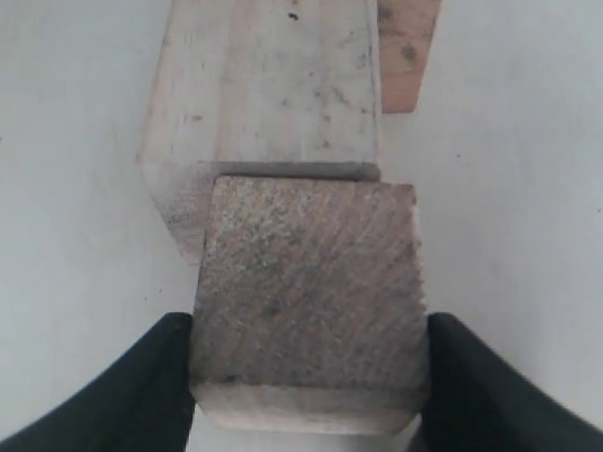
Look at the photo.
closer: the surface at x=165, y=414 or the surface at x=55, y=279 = surface at x=165, y=414
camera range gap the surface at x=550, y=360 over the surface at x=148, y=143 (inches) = 1.4
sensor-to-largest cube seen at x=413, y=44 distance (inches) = 7.3
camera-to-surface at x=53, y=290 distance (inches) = 7.4
